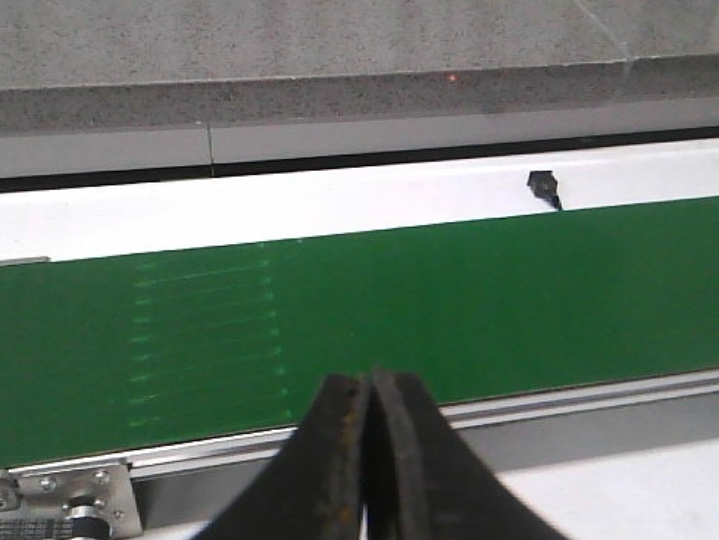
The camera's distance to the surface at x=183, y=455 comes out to 365 millimetres.
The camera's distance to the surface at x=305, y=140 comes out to 641 millimetres.
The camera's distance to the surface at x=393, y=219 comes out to 607 millimetres.
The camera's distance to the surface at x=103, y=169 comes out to 630 millimetres.
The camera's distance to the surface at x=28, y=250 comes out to 564 millimetres.
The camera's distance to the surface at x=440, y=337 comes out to 415 millimetres.
